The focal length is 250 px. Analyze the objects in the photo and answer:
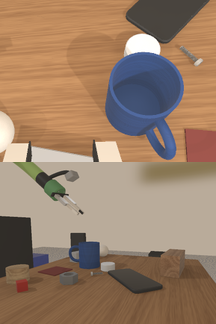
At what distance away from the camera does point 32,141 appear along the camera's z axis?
300mm

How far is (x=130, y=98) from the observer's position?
0.33 meters

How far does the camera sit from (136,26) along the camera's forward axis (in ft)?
1.23

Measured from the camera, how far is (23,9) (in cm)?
38.1
